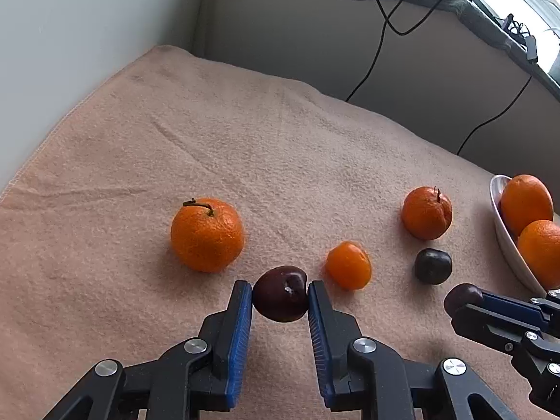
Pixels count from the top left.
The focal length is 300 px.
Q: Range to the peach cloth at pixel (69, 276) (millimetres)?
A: 116 millimetres
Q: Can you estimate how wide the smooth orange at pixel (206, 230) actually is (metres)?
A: 0.036 metres
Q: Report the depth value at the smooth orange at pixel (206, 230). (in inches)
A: 5.2 inches
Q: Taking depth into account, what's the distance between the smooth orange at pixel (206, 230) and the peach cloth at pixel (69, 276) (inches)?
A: 2.9 inches
